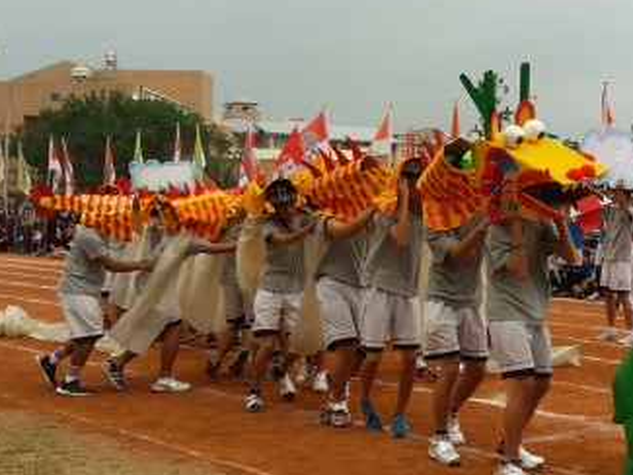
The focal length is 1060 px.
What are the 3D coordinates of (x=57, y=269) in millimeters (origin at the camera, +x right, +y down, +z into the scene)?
(-6629, 829, 28185)

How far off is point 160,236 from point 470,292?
4.71 meters

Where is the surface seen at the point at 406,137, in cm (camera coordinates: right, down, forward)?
(67, -75, 793)

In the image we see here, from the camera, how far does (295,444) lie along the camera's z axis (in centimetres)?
752

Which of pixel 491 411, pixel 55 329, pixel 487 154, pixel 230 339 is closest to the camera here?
pixel 487 154

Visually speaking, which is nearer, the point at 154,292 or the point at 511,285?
the point at 511,285

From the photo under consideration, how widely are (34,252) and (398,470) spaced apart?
3078 cm

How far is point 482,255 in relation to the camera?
708 centimetres

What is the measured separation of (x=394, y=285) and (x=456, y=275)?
795mm

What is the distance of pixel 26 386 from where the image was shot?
1017cm

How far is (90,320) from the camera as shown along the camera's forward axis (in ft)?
31.4

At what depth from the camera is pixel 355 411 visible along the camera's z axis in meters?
8.78

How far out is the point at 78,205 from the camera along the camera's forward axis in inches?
376

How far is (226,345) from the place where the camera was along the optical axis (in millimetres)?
10474

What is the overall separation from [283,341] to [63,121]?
2447 inches

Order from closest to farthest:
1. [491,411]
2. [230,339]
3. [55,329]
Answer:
[491,411]
[230,339]
[55,329]

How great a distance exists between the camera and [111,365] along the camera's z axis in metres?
10.1

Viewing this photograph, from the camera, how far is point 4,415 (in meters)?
8.67

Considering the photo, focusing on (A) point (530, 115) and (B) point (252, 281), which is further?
(B) point (252, 281)

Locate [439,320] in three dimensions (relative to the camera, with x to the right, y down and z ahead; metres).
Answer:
(0.81, 0.55, 7.03)

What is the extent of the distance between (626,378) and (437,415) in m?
1.52

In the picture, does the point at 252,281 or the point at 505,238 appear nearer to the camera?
the point at 505,238

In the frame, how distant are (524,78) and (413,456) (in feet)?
8.63
